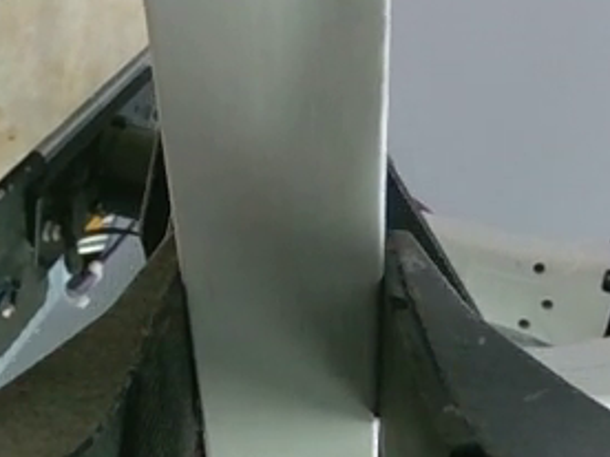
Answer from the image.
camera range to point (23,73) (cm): 49.9
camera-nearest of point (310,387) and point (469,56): point (310,387)
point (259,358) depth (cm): 13.5
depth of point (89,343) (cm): 9.9
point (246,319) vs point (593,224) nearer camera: point (246,319)
